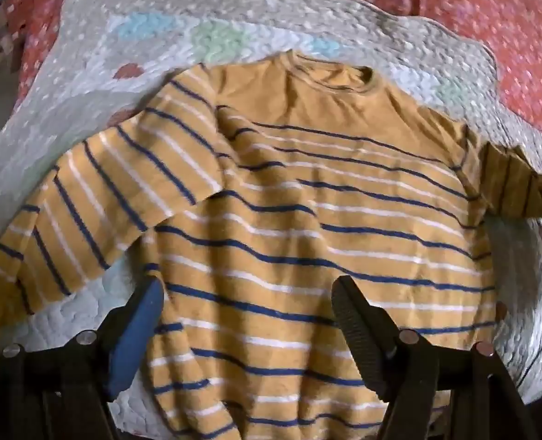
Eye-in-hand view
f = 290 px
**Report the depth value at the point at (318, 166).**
Measured from the camera, the point at (318, 166) is 25.0 centimeters away.

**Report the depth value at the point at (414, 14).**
Measured from the camera, the point at (414, 14) is 34.0 centimeters away.

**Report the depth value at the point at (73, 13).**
Measured from the camera, the point at (73, 13) is 29.2 centimeters away.

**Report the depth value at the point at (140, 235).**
Measured from the camera, the point at (140, 235) is 18.1 centimeters away.

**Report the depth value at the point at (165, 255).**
Measured from the camera, the point at (165, 255) is 18.7 centimeters away.

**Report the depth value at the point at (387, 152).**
Measured from the camera, the point at (387, 152) is 28.5 centimeters away.

